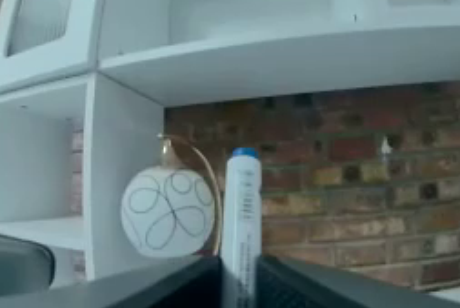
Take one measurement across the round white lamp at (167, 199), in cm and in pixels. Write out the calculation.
Physical span ≈ 12.2 cm
Opposite edges: (135, 177), (211, 231)
Span in pixels = sqrt((211 - 135)^2 + (231 - 177)^2) = 93 px
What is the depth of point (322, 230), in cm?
55.3
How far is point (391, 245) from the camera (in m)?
0.515
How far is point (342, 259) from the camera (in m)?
0.532
